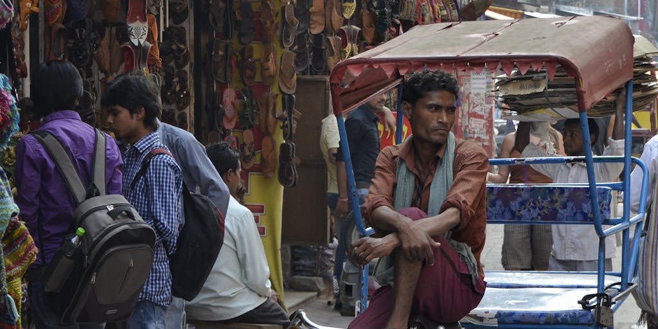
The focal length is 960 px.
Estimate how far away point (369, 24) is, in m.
9.094
